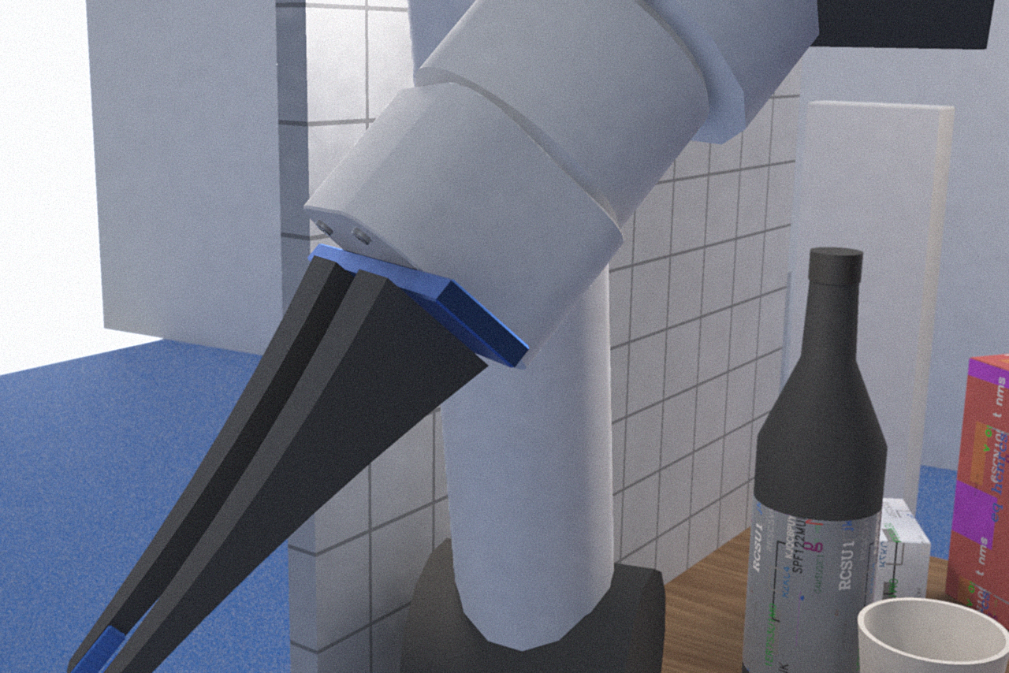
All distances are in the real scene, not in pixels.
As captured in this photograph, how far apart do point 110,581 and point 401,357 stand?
119.01 inches

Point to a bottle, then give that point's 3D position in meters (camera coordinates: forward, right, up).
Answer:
[817, 492], at (0.724, 0.179, -0.090)

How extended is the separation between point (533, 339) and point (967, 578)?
0.78 metres

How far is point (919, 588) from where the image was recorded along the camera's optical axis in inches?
34.29

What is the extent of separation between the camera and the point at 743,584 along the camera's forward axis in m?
1.00

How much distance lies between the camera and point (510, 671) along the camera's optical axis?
635mm

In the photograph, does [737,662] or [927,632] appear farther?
[737,662]

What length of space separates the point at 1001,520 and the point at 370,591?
49.7 cm

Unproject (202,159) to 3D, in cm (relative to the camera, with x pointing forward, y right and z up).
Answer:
(528.1, -126.1, 74.0)

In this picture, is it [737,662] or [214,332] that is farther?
[214,332]

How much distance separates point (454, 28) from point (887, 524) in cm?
68.2

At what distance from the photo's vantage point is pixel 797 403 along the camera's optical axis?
0.73 m

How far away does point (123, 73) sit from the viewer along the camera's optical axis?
540.3 centimetres

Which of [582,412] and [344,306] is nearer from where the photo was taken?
[344,306]

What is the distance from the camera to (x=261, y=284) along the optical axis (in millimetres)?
5258

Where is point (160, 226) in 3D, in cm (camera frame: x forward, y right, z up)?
(546.8, -149.1, 47.6)

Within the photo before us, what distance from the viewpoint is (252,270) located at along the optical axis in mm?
5266

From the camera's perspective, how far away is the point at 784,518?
0.74 m
